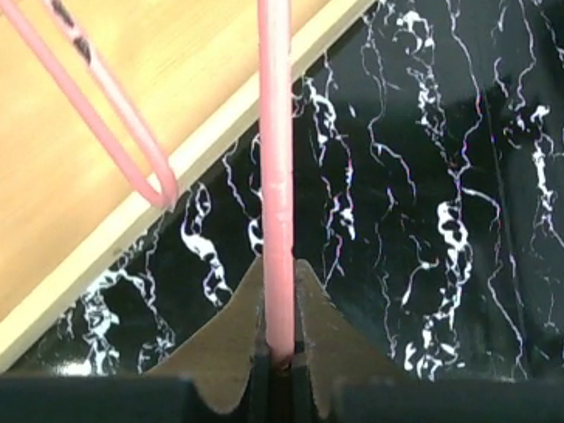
The distance between the lens and pixel (37,17) is 0.52 m.
The camera is separated from pixel (512,364) by 0.50 m.
Pixel (557,92) lies at a distance from pixel (327,192) of about 0.25 m.
Along the camera's viewing axis, pixel (327,192) is 0.52 m out.
Measured from the camera, pixel (445,17) is 0.58 m away.
The distance between the camera and pixel (487,107) comes out to 0.56 m.
The vector from pixel (512,364) to pixel (37,17) has a length of 0.50 m.
